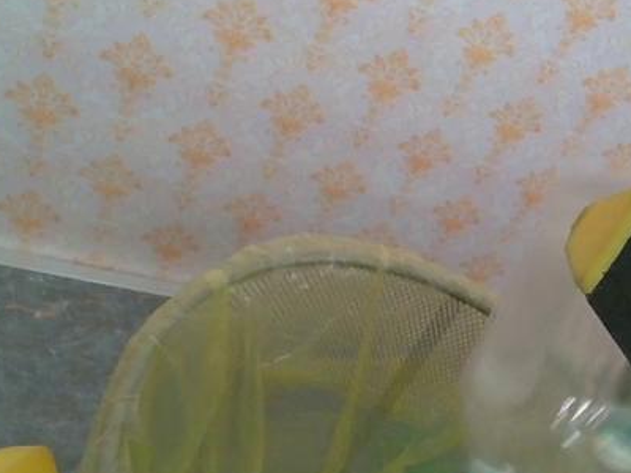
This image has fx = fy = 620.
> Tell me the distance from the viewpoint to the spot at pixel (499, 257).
Maybe 73 centimetres.
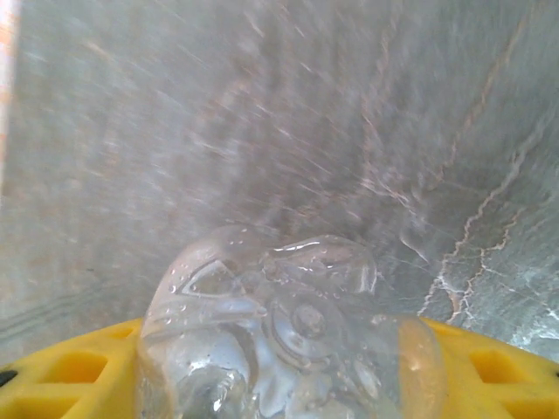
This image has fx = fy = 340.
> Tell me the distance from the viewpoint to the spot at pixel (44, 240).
Maybe 34 centimetres.
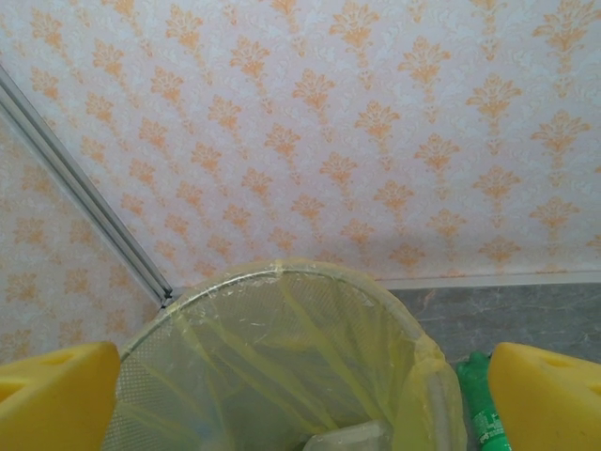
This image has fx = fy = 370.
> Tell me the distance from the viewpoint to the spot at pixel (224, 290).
Maybe 33 centimetres.
